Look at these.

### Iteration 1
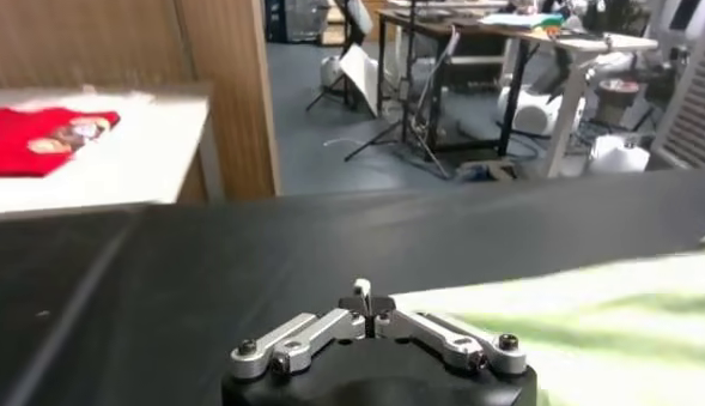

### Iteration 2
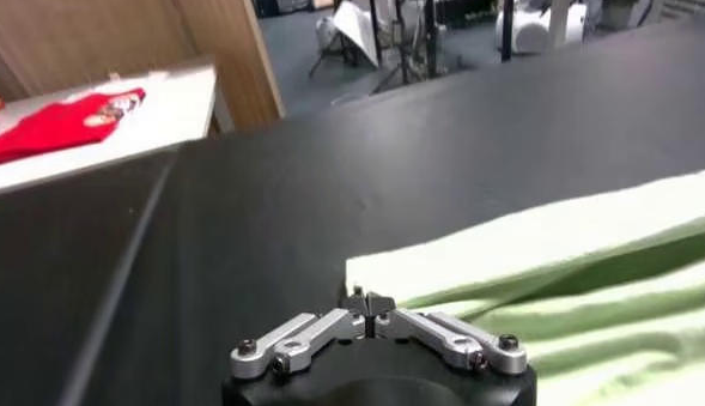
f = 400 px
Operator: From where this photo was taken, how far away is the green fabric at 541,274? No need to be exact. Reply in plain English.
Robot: 261 mm or so.
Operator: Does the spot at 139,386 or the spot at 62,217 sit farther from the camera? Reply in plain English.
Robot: The farther one is the spot at 62,217.
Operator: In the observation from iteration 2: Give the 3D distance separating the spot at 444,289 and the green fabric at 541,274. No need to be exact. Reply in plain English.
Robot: About 65 mm, straight-line.
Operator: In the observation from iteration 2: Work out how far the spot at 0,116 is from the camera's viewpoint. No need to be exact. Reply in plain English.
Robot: Approximately 942 mm.
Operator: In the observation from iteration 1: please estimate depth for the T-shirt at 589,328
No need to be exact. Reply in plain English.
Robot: Roughly 296 mm.
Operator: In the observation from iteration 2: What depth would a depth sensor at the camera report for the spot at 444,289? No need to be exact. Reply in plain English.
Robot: 266 mm from the camera.
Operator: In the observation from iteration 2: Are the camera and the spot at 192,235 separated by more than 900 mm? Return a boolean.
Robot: false
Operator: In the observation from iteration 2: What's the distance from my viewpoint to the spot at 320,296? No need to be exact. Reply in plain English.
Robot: The camera is 310 mm from the spot at 320,296.
